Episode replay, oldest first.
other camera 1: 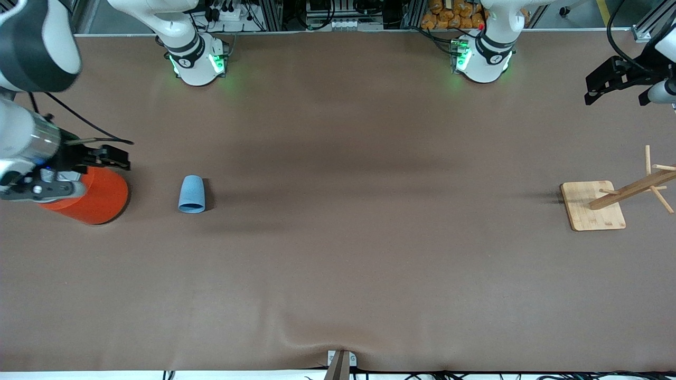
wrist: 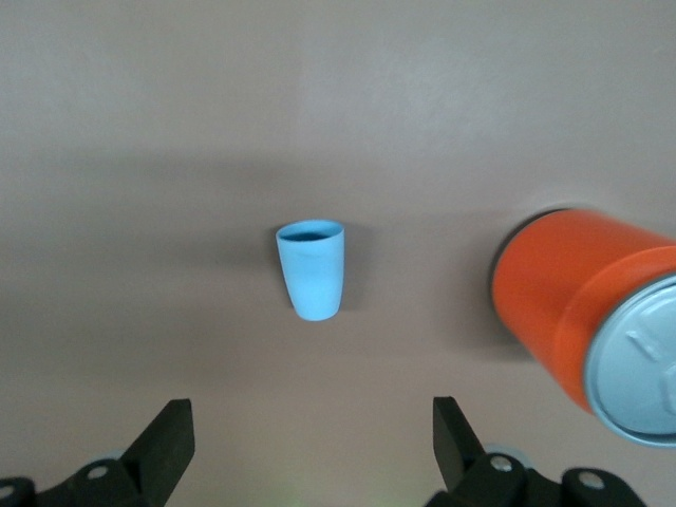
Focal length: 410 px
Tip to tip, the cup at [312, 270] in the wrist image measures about 12cm.
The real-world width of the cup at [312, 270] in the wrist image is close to 7cm.
